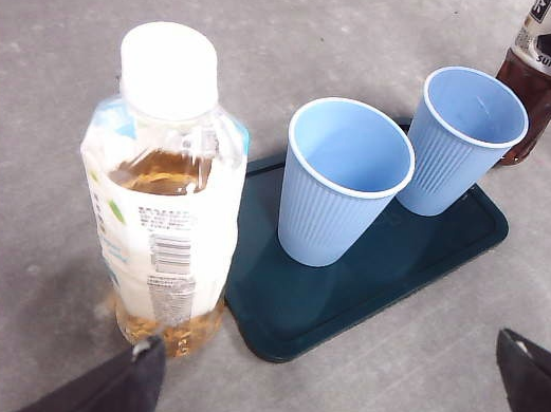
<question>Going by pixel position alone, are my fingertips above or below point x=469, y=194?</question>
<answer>Below</answer>
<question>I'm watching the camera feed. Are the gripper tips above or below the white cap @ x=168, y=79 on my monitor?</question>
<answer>Below</answer>
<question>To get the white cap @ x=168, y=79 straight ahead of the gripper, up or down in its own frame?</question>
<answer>Up</answer>
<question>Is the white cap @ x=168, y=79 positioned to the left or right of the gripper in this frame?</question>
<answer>Left</answer>
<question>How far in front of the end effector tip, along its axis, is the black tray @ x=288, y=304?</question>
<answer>20.2 cm</answer>
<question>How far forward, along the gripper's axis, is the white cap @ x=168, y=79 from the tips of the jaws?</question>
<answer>5.9 cm</answer>
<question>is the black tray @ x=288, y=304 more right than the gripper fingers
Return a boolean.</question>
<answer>False</answer>
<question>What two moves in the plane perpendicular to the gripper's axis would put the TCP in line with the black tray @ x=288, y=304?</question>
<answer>3.3 cm left; 10.1 cm down</answer>
